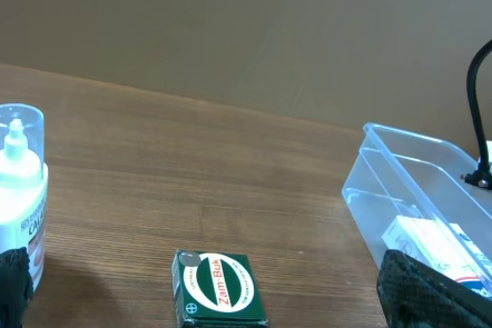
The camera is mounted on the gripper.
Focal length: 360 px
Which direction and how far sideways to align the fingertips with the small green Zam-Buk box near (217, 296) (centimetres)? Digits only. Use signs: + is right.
+0.8
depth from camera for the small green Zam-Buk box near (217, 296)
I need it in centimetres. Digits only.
25.9
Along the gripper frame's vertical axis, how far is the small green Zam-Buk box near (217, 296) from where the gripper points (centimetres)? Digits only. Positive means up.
-14.3
